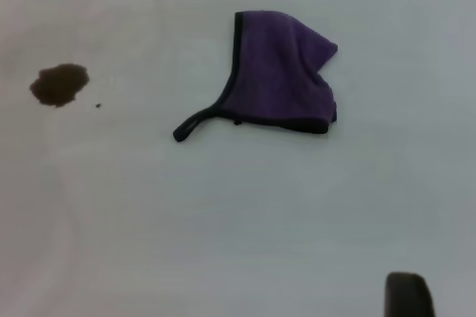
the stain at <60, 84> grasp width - 5.3 cm
